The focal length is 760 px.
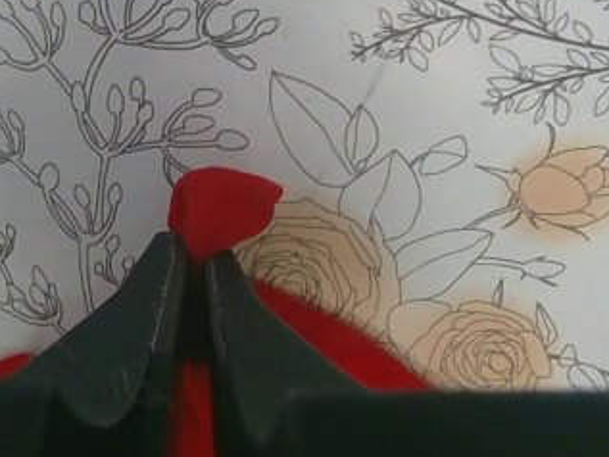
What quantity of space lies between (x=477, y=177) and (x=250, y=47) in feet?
0.162

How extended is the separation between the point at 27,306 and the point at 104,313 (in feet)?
0.206

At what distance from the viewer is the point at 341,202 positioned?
0.148 m

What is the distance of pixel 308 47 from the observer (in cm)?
13.7

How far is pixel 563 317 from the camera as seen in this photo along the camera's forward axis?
0.521ft

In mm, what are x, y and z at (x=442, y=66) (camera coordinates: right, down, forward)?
(25, -30, 139)

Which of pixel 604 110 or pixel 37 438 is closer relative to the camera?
pixel 37 438

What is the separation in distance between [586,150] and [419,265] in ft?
0.123

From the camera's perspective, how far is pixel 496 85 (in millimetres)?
141

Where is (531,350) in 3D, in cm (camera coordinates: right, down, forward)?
(4.5, 2.4, 16.2)

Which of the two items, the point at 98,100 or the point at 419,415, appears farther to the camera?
the point at 98,100

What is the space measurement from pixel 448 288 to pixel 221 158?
0.052 metres

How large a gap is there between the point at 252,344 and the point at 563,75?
0.082 meters

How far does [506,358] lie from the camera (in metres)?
0.162

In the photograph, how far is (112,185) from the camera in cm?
14.6

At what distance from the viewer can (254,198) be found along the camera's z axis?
5.78 inches

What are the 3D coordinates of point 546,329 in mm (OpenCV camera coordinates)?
(47, 20, 160)

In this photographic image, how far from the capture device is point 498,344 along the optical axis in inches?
6.33

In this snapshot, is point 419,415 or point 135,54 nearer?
point 419,415

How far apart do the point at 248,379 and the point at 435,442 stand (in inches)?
1.96

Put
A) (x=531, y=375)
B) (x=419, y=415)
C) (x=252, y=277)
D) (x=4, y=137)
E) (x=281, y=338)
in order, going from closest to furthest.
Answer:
(x=419, y=415) < (x=281, y=338) < (x=252, y=277) < (x=4, y=137) < (x=531, y=375)

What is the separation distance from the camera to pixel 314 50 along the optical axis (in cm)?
13.7

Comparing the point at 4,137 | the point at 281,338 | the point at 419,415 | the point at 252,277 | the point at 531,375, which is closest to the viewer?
the point at 419,415
